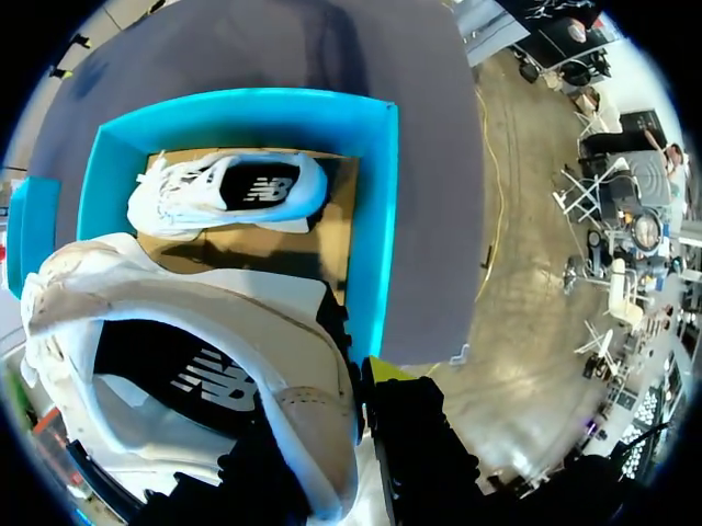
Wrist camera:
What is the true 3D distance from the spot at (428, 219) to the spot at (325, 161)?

17.9 cm.

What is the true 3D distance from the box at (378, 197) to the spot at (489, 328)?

154.3 cm.

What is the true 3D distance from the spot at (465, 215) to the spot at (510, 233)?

129.0 cm.

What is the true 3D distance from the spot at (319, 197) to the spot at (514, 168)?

171.4 cm.

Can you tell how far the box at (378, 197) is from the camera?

20.7 cm.

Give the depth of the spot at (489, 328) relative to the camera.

134.2 cm.

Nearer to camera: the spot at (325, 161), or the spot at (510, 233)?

The spot at (325, 161).

